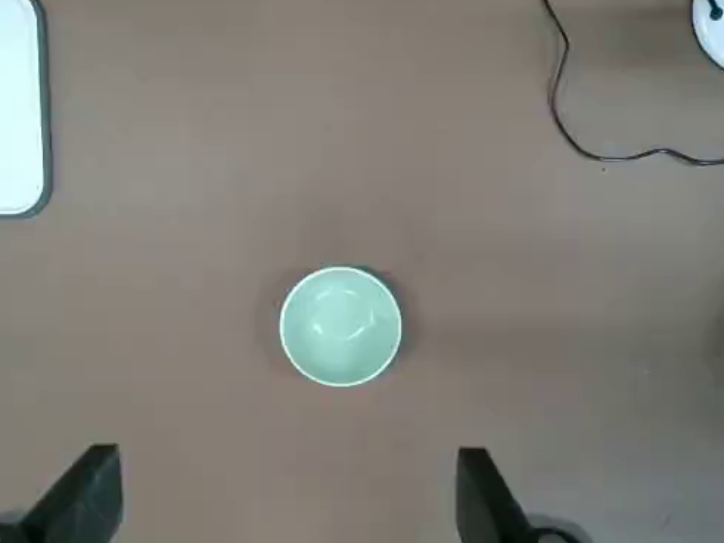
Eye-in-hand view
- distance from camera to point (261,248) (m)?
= 0.612
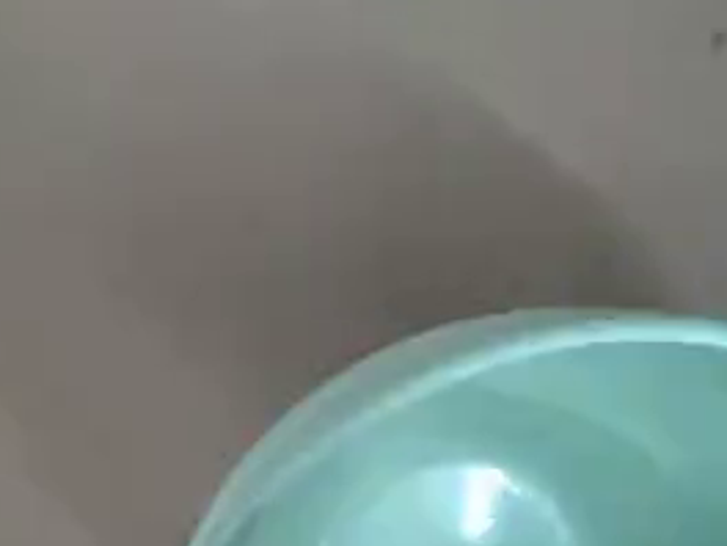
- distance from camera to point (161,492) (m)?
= 0.212
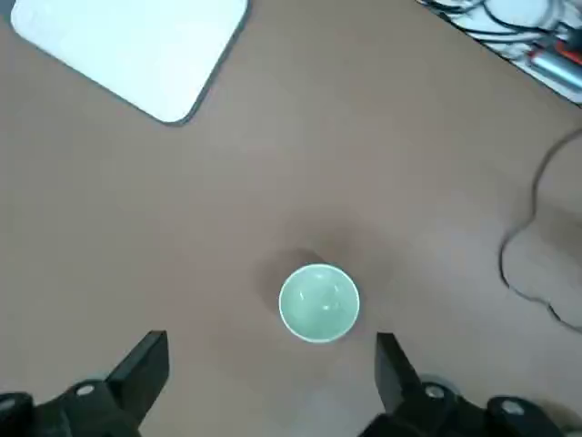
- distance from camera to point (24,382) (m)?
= 0.608
